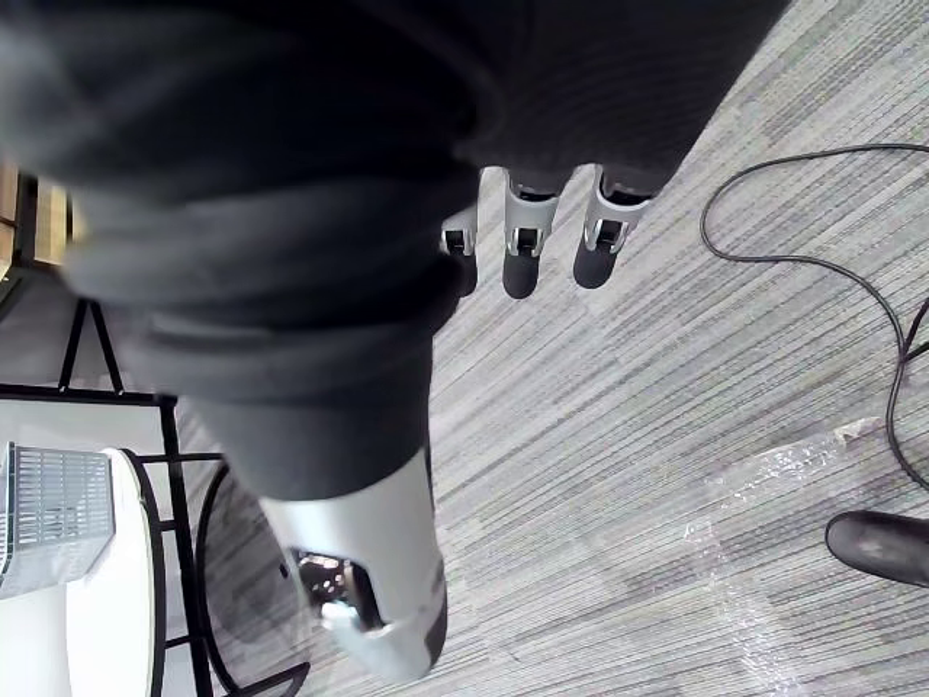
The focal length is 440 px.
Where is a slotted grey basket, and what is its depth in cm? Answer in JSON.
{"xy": [55, 492], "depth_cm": 94.3}
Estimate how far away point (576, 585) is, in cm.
73.3
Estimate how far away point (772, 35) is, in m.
0.612
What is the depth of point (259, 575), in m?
1.335
